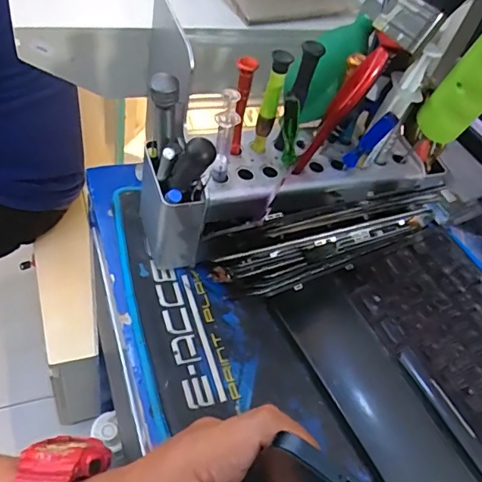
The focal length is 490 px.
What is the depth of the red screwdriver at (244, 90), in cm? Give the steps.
Opposite edges: (246, 56), (240, 154)
Physical size across the line of sight: about 7.2 cm
Size in pixels = sqrt((246 - 240)^2 + (154 - 56)^2) = 98 px
Depth = focal length * physical size / size in pixels = 490 * 7.2 / 98 = 36.0 cm
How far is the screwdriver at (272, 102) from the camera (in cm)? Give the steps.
Opposite edges: (284, 50), (260, 153)
Physical size across the line of sight: about 7.9 cm
Size in pixels = sqrt((284 - 260)^2 + (153 - 50)^2) = 106 px
Depth = focal length * physical size / size in pixels = 490 * 7.9 / 106 = 36.5 cm
